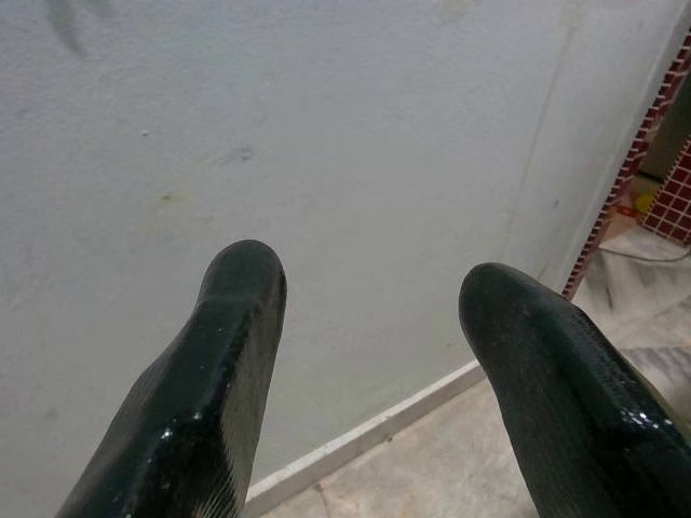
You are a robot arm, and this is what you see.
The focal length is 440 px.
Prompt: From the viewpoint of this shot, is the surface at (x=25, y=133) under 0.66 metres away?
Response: Yes

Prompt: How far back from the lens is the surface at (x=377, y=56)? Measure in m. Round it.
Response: Maybe 0.46 metres.

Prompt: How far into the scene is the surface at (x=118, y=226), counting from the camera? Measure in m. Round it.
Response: Somewhere near 0.39 metres.

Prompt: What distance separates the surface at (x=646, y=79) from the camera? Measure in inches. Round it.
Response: The surface at (x=646, y=79) sits about 33 inches away.

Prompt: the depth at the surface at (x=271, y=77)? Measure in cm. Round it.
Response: 40 centimetres from the camera.

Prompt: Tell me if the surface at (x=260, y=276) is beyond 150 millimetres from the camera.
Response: No

